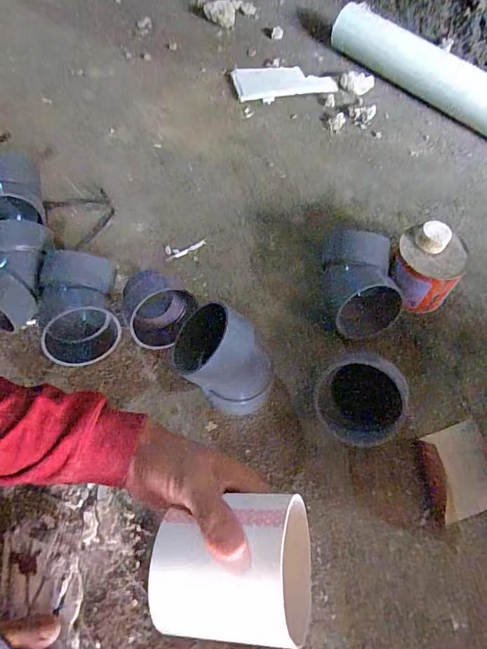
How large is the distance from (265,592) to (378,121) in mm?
907

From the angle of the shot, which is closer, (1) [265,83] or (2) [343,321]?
(2) [343,321]

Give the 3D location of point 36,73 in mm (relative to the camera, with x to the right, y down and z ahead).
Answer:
(-420, -508, 859)

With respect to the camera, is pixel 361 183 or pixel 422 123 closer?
pixel 361 183

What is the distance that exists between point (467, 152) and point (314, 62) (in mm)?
426

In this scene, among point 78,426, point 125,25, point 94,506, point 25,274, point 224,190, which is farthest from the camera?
point 125,25

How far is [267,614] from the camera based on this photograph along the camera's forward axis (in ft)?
0.827

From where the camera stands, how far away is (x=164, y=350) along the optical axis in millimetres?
590

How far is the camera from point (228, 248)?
70.5 cm

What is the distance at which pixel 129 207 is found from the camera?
734 mm

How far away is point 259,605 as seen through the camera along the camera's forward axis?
0.825 feet

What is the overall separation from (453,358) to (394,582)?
307 mm

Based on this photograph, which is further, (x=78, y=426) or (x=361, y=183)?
(x=361, y=183)

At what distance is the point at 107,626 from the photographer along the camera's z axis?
1.446 feet

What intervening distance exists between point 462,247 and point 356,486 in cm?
36.4

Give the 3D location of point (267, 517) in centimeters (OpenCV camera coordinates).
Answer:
(1.5, 12.3, 26.9)

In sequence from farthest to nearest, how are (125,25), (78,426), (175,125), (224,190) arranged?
1. (125,25)
2. (175,125)
3. (224,190)
4. (78,426)

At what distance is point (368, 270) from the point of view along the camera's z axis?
616 millimetres

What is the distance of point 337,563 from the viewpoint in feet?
1.570

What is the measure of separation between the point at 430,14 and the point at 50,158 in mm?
988

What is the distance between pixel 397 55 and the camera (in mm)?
970

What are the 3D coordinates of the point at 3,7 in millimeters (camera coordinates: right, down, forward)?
(-560, -740, 988)

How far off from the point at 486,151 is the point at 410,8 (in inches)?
19.45
